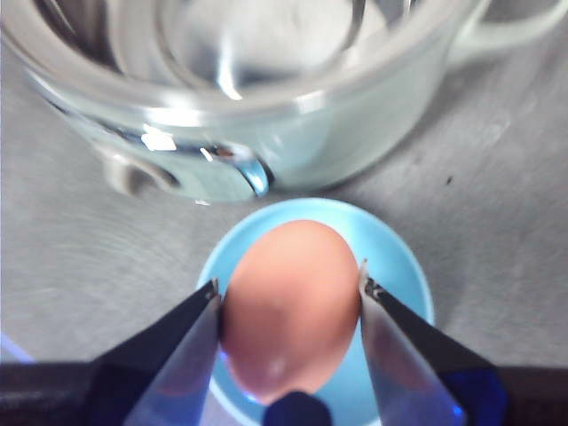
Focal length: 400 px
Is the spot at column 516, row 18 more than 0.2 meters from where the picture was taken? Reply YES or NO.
YES
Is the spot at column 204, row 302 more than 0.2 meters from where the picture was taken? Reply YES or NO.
NO
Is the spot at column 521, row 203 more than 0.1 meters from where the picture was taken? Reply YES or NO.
YES
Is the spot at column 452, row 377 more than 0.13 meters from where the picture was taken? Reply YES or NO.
NO
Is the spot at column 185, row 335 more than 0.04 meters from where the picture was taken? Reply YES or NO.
YES
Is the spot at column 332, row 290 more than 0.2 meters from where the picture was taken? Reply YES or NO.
NO
